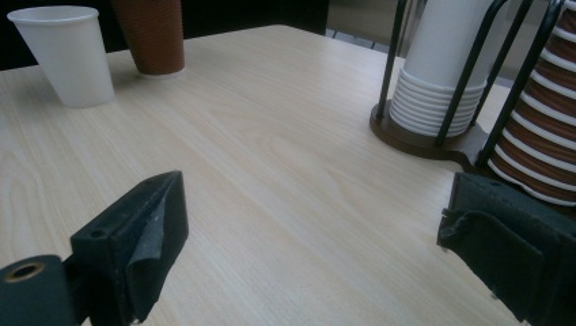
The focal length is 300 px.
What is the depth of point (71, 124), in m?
0.292
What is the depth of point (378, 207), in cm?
21.5
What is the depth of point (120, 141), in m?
0.271
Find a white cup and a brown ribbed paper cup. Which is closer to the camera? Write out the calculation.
White cup: at (59, 29), depth ≈ 27.0 cm
Brown ribbed paper cup: at (148, 16), depth ≈ 34.7 cm
Depths: 27.0 < 34.7
Closer to the camera: white cup
